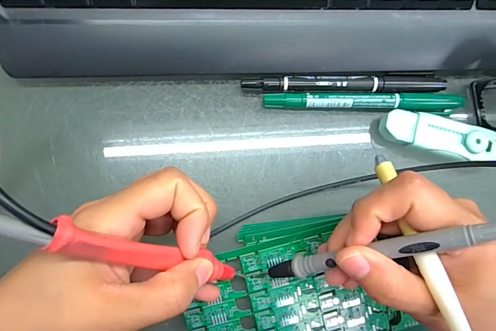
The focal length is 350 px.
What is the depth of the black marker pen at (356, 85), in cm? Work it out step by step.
Edge pixels: (240, 84), (447, 85)
Real span across the line of sight ≈ 14.2 cm
Apparent span = √((447 - 240)² + (85 - 84)²) = 207 px
Depth = focal length · real span / apparent span = 350 · 14.2 / 207 = 24.0 cm
